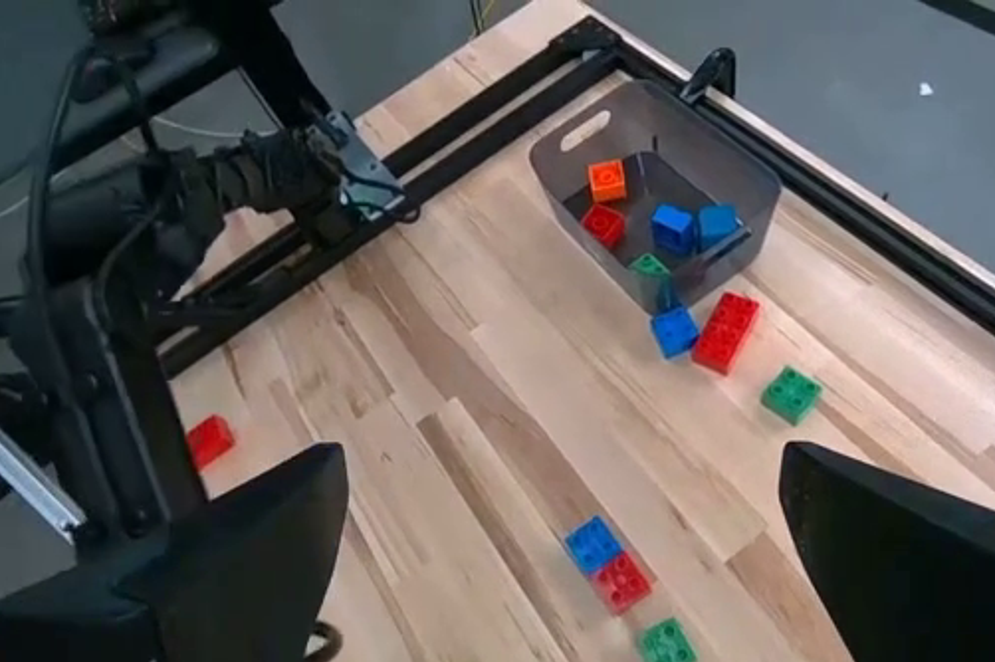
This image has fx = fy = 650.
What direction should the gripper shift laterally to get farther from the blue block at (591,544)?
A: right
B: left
B: left
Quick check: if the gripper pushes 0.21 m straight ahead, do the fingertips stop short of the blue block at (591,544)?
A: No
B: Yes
B: Yes
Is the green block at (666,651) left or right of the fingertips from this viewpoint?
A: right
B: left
A: right
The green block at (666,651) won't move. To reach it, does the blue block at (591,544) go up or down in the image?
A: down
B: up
A: down
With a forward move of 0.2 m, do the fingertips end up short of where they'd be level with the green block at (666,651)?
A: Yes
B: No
A: Yes
